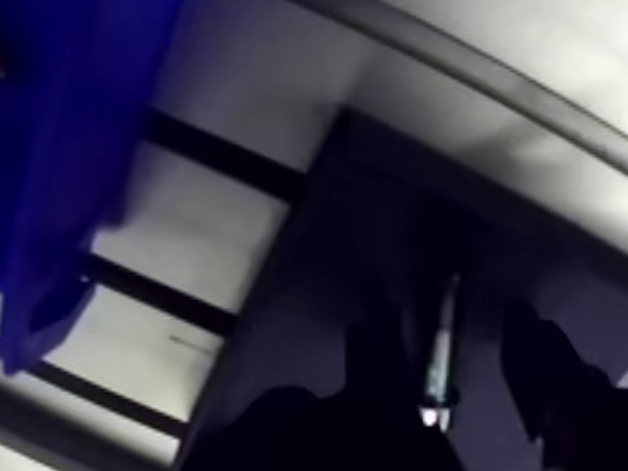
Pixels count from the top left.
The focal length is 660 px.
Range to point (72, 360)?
Approximately 21.1 centimeters.
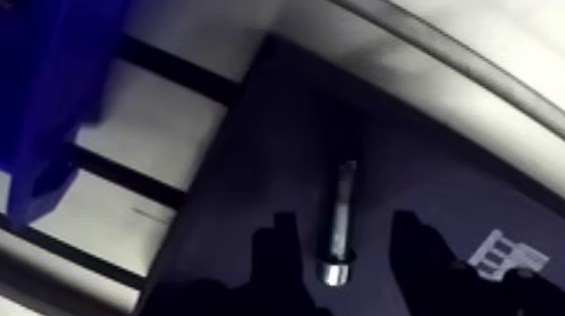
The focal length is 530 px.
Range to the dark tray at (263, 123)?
Approximately 18.3 centimeters.
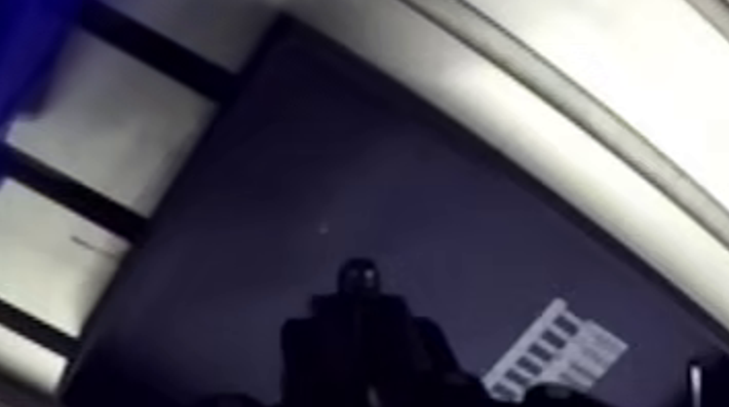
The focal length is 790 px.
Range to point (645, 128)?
Approximately 22.6 centimeters.
